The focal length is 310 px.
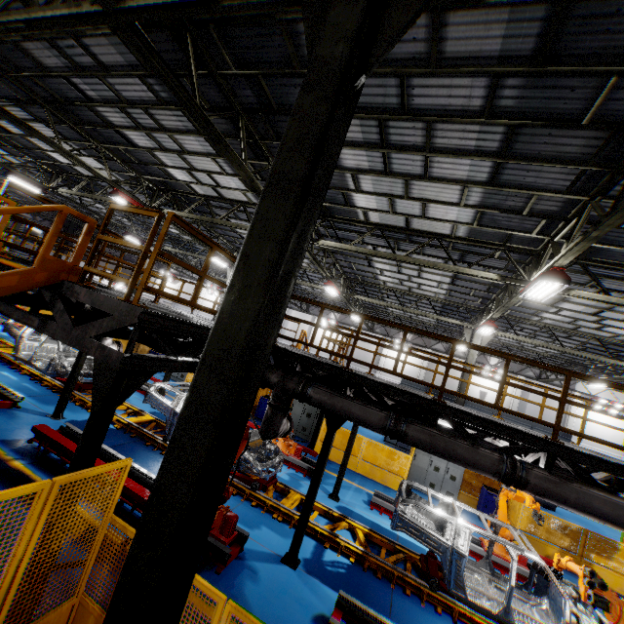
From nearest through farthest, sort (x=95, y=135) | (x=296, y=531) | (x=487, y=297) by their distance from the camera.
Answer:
1. (x=296, y=531)
2. (x=95, y=135)
3. (x=487, y=297)

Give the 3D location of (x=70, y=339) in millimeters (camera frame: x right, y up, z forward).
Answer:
(-3284, -378, 4246)

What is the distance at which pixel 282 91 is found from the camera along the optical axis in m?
6.40

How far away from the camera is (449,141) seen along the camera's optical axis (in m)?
6.26

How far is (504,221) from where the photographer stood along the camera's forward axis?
8273 millimetres

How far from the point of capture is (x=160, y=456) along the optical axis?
30.1 ft

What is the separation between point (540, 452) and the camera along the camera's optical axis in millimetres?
5969

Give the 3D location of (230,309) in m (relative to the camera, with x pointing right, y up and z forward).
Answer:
(-0.68, 0.02, 2.61)

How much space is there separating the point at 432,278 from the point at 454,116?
9357 millimetres

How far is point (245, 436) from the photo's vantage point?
6672 millimetres

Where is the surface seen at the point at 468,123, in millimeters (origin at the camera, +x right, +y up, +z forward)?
(2860, 3449, 5703)

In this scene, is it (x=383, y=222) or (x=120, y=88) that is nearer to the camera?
(x=120, y=88)

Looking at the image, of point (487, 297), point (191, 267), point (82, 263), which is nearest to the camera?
point (191, 267)

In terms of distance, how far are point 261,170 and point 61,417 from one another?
9.50m

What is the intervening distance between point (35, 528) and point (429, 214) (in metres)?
10.0

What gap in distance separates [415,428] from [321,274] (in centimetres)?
1519

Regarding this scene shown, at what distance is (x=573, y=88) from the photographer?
4551mm

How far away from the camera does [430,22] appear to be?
4336 millimetres

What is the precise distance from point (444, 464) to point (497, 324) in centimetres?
904

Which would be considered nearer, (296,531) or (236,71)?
(236,71)

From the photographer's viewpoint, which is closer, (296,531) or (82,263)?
(296,531)

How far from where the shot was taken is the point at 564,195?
6.56 m

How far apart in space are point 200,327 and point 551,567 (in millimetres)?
8749
